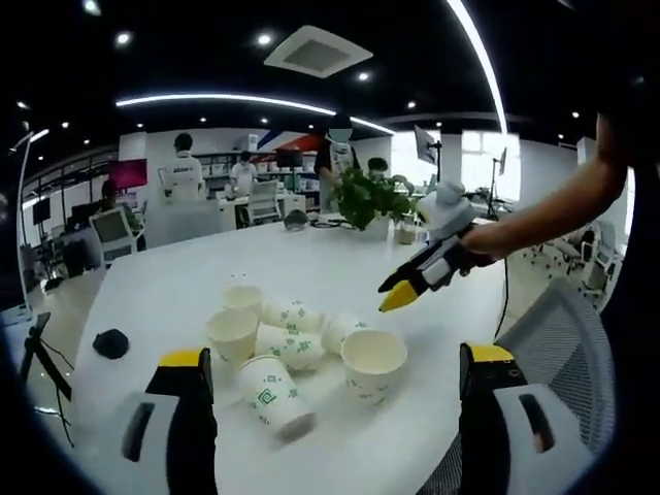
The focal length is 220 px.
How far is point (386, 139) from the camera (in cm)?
606.3
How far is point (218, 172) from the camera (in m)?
4.394
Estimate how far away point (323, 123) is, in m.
5.701
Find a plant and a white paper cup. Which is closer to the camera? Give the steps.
Plant: at (365, 198), depth ≈ 80.0 cm
White paper cup: at (374, 355), depth ≈ 21.4 cm
Compare the depths: 21.4 < 80.0
Answer: white paper cup
